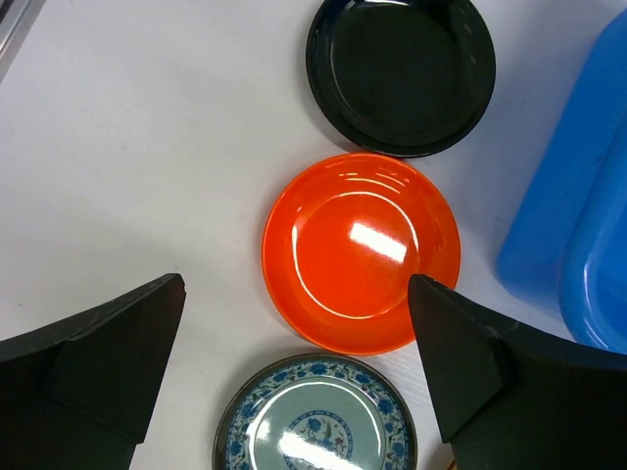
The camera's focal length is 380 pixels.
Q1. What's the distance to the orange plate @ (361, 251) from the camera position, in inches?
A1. 11.7 in, roughly.

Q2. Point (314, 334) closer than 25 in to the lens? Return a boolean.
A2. true

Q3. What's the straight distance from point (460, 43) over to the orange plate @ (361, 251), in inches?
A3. Around 7.3 in.

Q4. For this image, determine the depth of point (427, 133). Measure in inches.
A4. Estimated at 11.8 in.

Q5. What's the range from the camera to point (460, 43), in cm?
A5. Around 30.6 cm.

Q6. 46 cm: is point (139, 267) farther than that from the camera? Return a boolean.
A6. false

